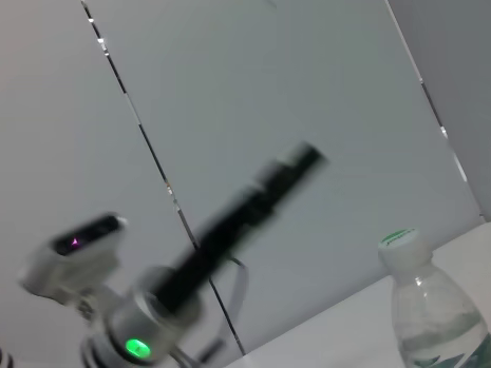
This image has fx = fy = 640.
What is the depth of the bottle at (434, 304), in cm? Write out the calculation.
Real size: about 5.0 cm
Endpoints: (393, 320), (465, 293)
Size in pixels = sqrt((465 - 393)^2 + (320 - 293)^2) = 77 px
Distance from the camera = focal length * real size / size in pixels = 640 * 5.0 / 77 = 41.6 cm
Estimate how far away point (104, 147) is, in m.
0.848
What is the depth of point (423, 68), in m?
0.935
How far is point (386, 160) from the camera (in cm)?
93.6
